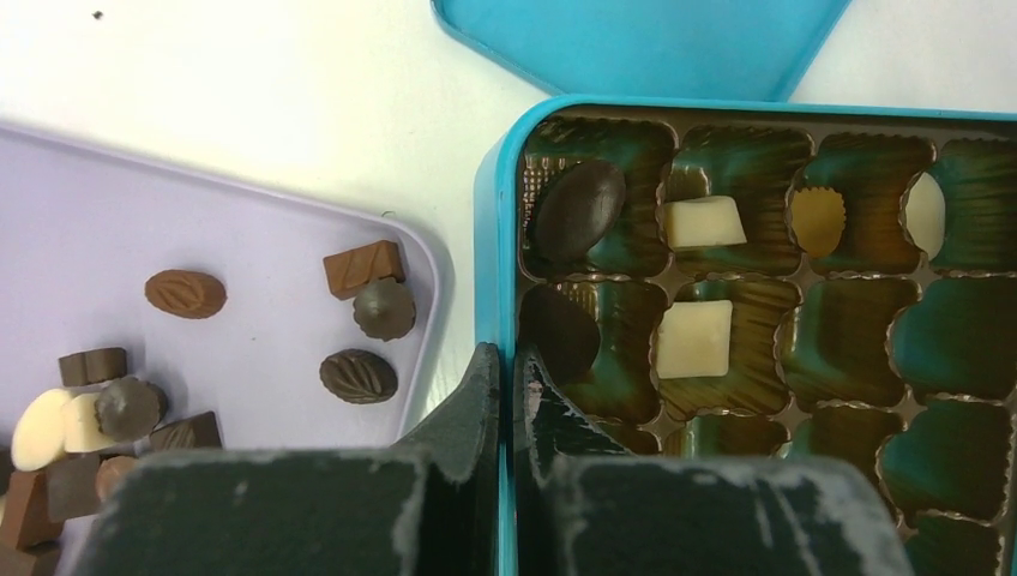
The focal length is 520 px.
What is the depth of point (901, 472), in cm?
19.5
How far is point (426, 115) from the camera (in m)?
0.269
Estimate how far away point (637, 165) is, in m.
0.175
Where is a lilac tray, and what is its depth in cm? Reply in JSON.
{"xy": [110, 216], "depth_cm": 27.4}
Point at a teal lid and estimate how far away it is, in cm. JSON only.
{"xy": [679, 48], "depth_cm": 26.0}
